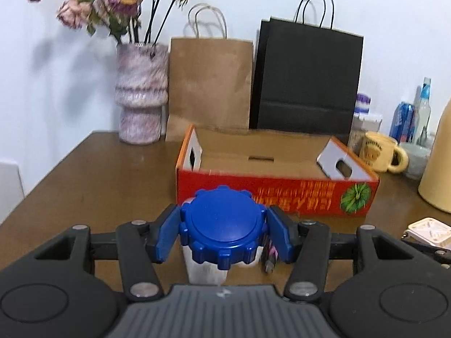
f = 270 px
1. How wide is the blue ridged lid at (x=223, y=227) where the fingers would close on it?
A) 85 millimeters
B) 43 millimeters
B)
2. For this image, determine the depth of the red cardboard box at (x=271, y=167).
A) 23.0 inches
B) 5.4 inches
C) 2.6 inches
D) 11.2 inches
A)
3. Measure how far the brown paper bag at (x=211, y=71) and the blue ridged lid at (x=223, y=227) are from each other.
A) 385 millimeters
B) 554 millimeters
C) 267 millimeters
B)
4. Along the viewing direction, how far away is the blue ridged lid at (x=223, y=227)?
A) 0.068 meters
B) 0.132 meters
B)
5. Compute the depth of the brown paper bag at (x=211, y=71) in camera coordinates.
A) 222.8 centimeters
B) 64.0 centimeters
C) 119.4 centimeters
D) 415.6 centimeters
B)
